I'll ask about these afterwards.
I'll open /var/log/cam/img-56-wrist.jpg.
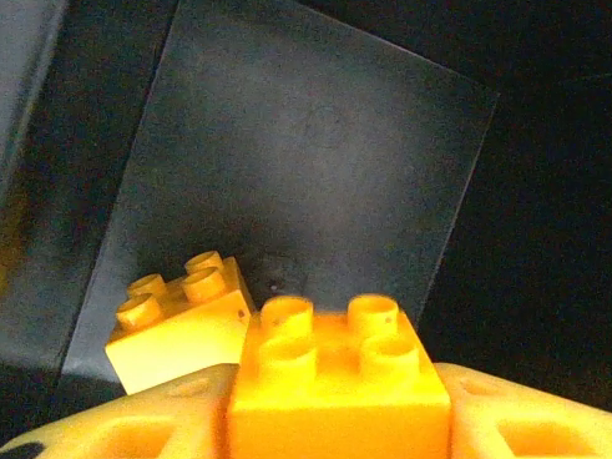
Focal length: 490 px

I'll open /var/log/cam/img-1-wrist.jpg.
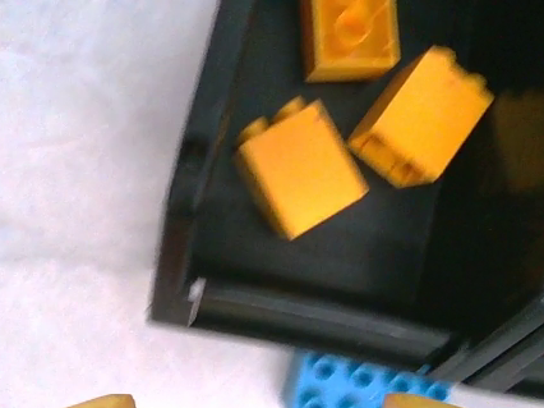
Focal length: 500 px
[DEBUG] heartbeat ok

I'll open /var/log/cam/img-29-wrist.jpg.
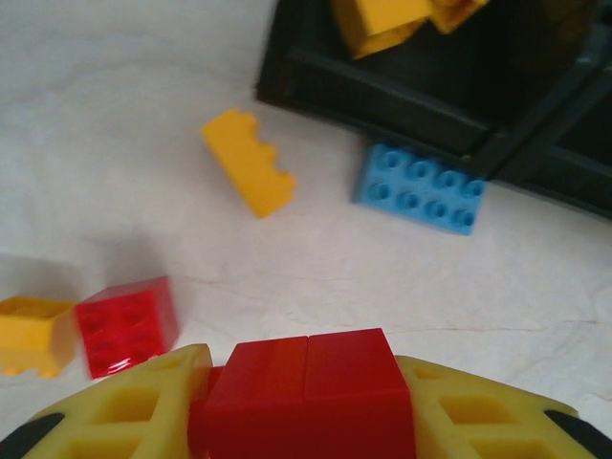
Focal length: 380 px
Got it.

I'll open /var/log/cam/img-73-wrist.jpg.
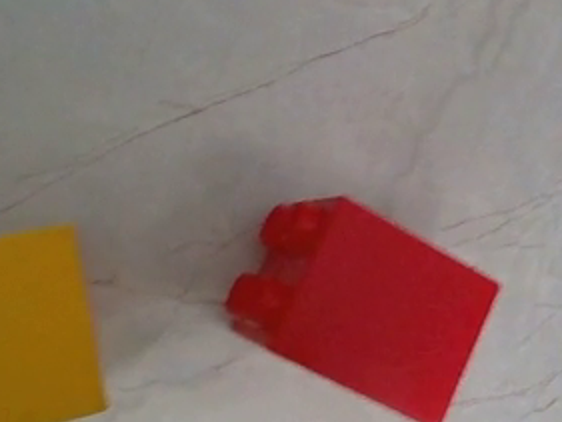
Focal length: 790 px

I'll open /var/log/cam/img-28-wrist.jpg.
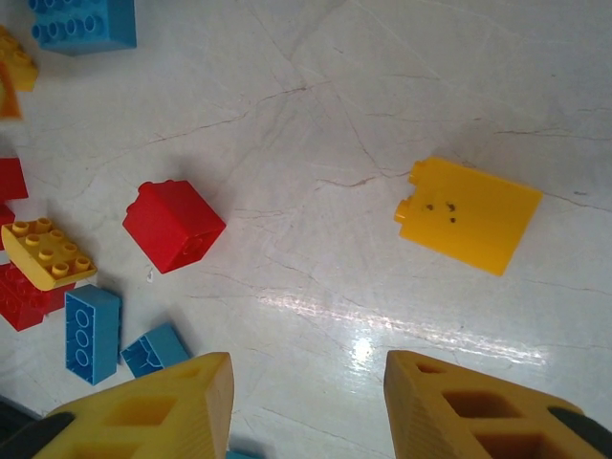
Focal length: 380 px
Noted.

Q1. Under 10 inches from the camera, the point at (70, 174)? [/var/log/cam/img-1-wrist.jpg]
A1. Yes

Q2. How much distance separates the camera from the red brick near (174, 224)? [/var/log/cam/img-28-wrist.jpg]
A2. It's 7.6 inches away.

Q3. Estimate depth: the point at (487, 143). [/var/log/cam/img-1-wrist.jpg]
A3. Approximately 7.7 inches.

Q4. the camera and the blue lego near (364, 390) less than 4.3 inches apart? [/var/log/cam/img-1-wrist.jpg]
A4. No

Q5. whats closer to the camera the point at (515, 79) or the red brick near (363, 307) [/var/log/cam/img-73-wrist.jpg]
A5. Looks like the red brick near (363, 307).

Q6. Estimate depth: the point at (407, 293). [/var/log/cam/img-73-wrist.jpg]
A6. It's about 5.8 inches away.

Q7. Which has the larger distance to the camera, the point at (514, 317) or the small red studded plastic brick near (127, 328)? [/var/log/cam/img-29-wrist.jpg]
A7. The point at (514, 317) is deeper.

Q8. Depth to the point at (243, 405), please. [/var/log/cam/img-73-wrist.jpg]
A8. Maybe 6.7 inches.

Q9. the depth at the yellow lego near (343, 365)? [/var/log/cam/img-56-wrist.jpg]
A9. The depth is 3.0 inches.

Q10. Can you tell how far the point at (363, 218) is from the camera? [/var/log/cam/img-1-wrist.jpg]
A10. The point at (363, 218) sits about 8.5 inches away.

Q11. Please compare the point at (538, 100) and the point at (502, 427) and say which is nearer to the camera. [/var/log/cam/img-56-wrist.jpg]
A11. That would be the point at (502, 427).

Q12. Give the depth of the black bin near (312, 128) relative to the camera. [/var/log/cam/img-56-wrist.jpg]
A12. 5.5 inches.

